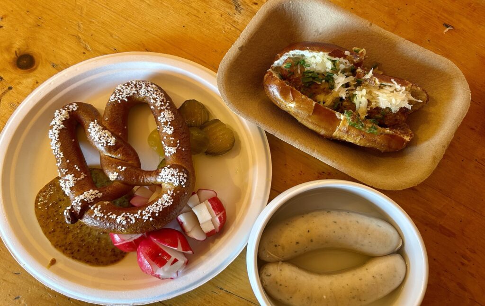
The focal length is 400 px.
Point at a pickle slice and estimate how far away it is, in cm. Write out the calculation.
Position in the image: (218, 137)
Edge pixels: (211, 120), (224, 153)
Apparent size = √((224 - 211)² + (153 - 120)²) = 35 px
Real size ≈ 3.2 cm
Distance from the camera = focal length · real size / apparent size = 400 · 3.2 / 35 = 36.6 cm
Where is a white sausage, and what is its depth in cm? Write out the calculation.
Position in the image: (327, 235)
Edge pixels: (261, 238), (397, 231)
Apparent size = √((397 - 261)² + (238 - 231)²) = 136 px
Real size ≈ 11.4 cm
Distance from the camera = focal length · real size / apparent size = 400 · 11.4 / 136 = 33.5 cm
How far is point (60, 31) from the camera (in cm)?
37.6
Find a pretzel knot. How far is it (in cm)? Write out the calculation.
Position in the image: (121, 160)
Edge pixels: (113, 92), (145, 231)
Apparent size = √((145 - 113)² + (231 - 92)²) = 143 px
Real size ≈ 12.2 cm
Distance from the camera = focal length · real size / apparent size = 400 · 12.2 / 143 = 34.1 cm
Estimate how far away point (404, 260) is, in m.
0.34
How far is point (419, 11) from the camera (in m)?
0.38
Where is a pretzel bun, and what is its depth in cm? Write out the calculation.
Position in the image: (336, 117)
Edge pixels: (270, 67), (411, 131)
Apparent size = √((411 - 270)² + (131 - 67)²) = 155 px
Real size ≈ 12.9 cm
Distance from the camera = focal length · real size / apparent size = 400 · 12.9 / 155 = 33.3 cm
